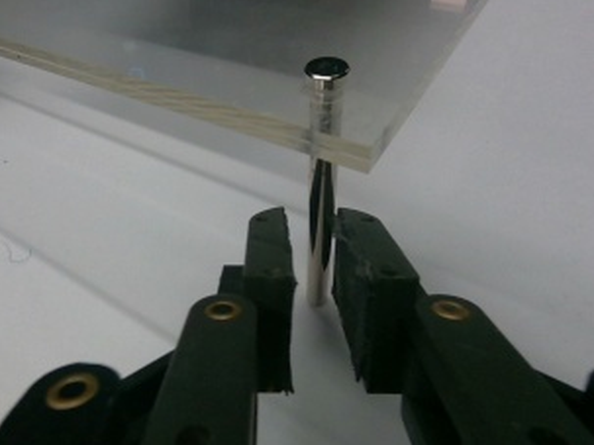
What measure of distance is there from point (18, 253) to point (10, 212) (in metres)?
0.02

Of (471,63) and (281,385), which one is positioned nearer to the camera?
(281,385)

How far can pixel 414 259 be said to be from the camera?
0.13m

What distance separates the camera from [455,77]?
0.558 feet

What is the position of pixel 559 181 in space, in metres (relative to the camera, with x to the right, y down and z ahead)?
(0.082, -0.013, 0.138)

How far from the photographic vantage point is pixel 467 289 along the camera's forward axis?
0.399 ft

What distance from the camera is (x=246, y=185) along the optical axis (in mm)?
153

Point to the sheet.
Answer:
(153, 49)

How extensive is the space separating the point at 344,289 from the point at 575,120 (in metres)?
0.12

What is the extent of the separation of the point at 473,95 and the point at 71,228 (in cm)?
15.8

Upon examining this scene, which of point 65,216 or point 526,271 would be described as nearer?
point 526,271

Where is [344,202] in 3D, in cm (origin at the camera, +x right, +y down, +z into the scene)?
(1.5, -0.7, 14.4)

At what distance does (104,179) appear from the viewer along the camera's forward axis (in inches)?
6.46

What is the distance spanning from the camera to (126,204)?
155 millimetres

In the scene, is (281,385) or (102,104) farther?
(102,104)

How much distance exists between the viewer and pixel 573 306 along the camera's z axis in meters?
0.12

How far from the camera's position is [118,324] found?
0.13 m

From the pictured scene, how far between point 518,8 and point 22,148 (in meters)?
0.23
